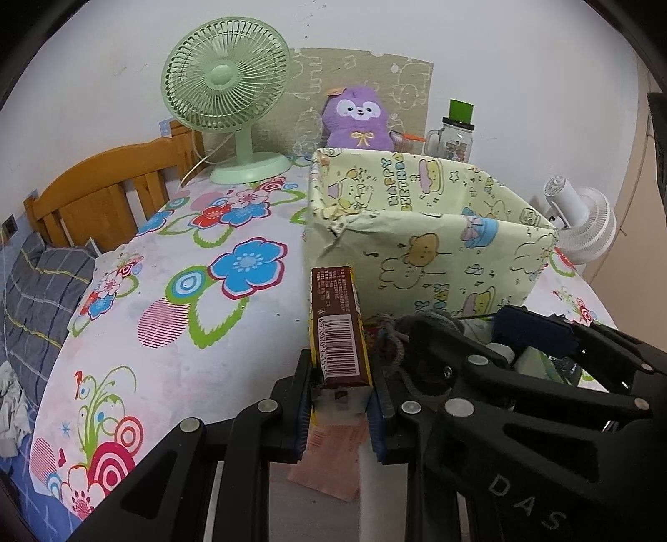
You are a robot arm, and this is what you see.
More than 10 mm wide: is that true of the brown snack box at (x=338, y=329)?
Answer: Yes
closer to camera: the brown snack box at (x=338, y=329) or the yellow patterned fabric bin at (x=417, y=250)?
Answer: The brown snack box
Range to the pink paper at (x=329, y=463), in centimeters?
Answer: 11.9 cm
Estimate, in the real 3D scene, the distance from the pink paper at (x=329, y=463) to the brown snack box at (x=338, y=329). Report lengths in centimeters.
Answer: 8.2 cm
